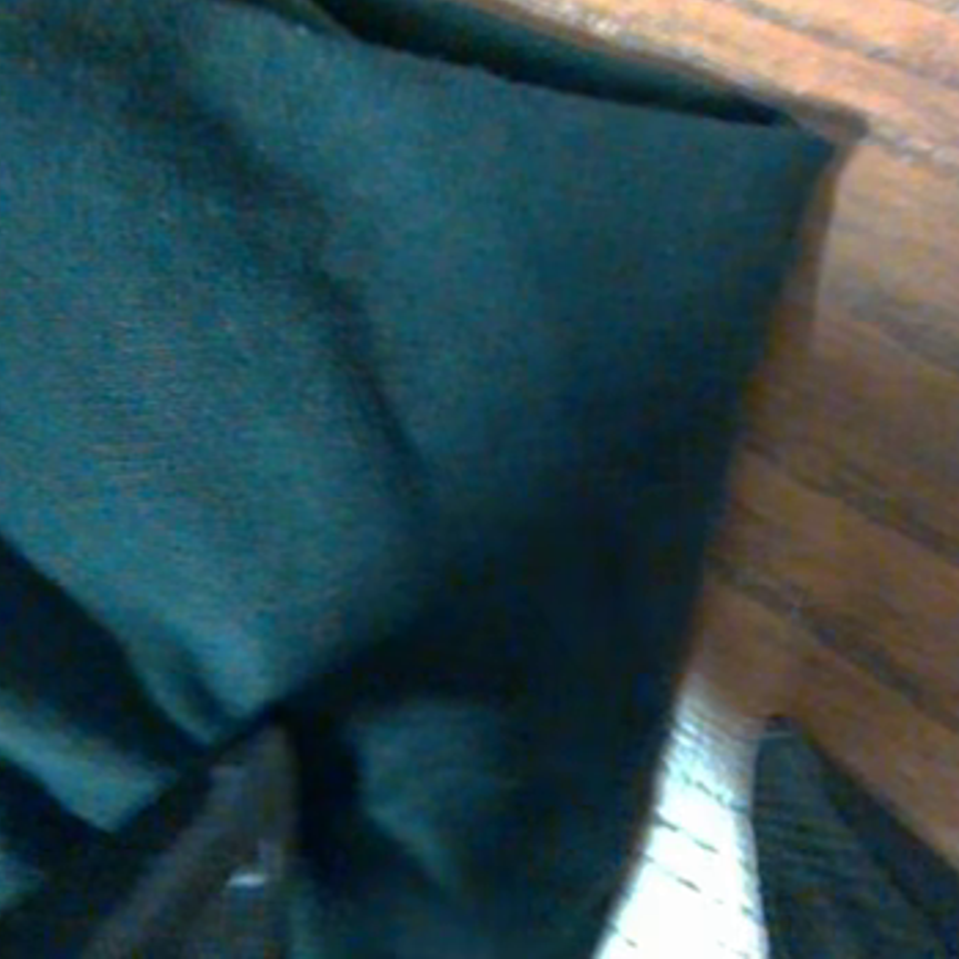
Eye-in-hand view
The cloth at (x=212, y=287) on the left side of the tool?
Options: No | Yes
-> Yes
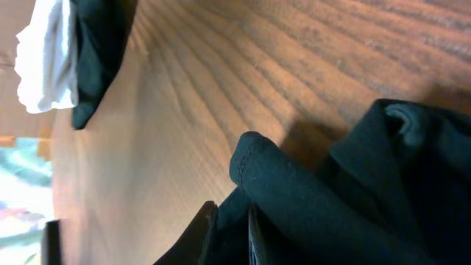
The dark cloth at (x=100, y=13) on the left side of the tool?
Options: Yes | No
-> Yes
